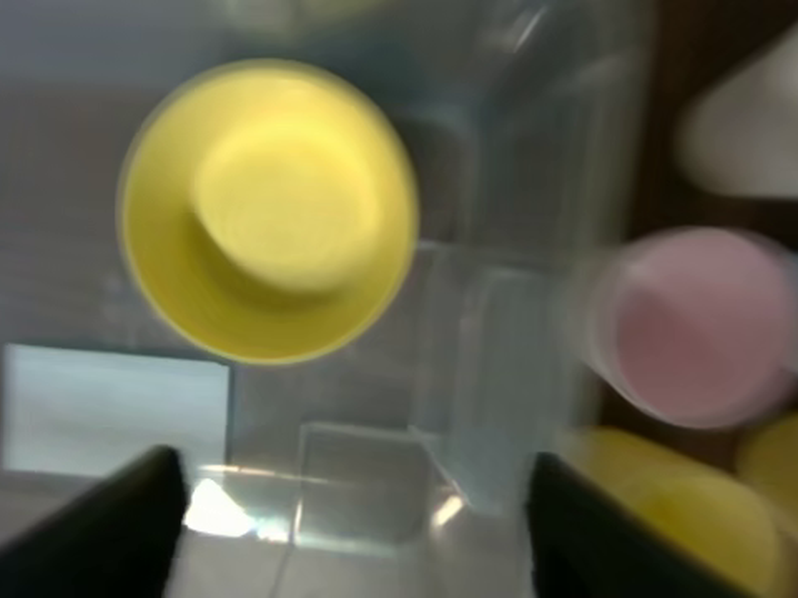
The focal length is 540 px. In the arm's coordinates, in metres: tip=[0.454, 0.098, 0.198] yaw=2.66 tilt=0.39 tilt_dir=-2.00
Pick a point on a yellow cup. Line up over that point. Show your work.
Yellow cup: at (704, 512)
Spot straight below the gripper: (359, 346)
Offset right in the picture ~ 0.149 m
Offset up in the picture ~ -0.061 m
Picture right, in the arm's axes = (cos(yaw), sin(yaw)) = (cos(2.66), sin(2.66)) = (-0.886, 0.463)
Picture up, in the arm's axes = (-sin(yaw), cos(yaw)) = (-0.463, -0.886)
Move = offset right * picture right + offset up * picture up = 0.149 * (-0.886, 0.463) + (-0.061) * (-0.463, -0.886) = (-0.104, 0.123) m
New position = tip + move = (0.454, 0.098) + (-0.104, 0.123) = (0.350, 0.221) m
Length of the move = sqrt((-0.104)**2 + 0.123**2) = 0.161 m
Lined up before the move (within 0.02 m)? 0.161 >= 0.02, so no
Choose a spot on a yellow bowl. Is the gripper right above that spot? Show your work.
Yellow bowl: at (266, 191)
Spot straight below the gripper: (359, 346)
Offset right in the picture ~ -0.042 m
Offset up in the picture ~ 0.076 m
Picture right, in the arm's axes = (cos(yaw), sin(yaw)) = (cos(2.66), sin(2.66)) = (-0.886, 0.463)
Picture up, in the arm's axes = (-sin(yaw), cos(yaw)) = (-0.463, -0.886)
Move = offset right * picture right + offset up * picture up = -0.042 * (-0.886, 0.463) + 0.076 * (-0.463, -0.886) = (0.002, -0.087) m
New position = tip + move = (0.454, 0.098) + (0.002, -0.087) = (0.456, 0.011) m
Length of the move = sqrt(0.002**2 + (-0.087)**2) = 0.087 m
Lined up (within 0.02 m)? 0.087 >= 0.02, so no
